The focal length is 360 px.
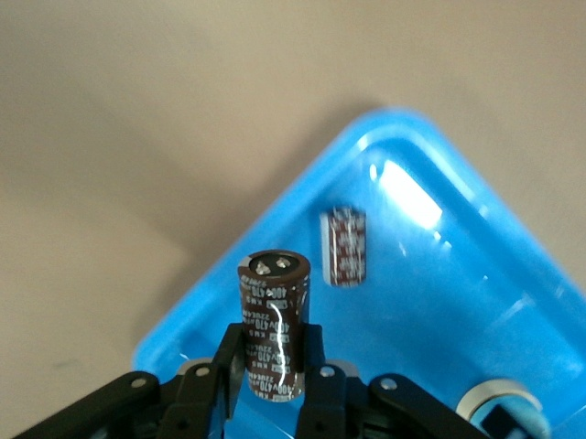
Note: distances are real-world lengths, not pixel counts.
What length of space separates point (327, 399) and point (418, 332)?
19.5 centimetres

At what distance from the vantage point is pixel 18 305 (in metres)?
0.263

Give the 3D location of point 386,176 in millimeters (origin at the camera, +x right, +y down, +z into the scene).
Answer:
(61, -32, 238)

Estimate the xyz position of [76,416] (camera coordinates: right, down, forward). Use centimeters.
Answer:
(-5.9, 5.2, 9.4)

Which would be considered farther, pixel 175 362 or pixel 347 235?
pixel 175 362

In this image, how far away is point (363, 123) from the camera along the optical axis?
0.659 ft

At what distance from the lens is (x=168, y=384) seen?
119 millimetres

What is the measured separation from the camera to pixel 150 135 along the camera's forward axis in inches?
9.15

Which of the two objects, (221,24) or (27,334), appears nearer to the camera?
(221,24)

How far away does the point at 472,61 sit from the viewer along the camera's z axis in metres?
0.223

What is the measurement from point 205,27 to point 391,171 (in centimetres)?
14.8

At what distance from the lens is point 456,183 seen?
21.0cm

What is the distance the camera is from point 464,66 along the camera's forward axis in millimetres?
224

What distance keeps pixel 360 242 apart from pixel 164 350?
15.0 cm

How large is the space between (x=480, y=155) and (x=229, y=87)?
0.173m

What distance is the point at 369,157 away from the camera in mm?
234

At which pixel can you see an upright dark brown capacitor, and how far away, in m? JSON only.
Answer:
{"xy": [273, 303], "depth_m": 0.137}

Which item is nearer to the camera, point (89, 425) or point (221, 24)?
point (89, 425)
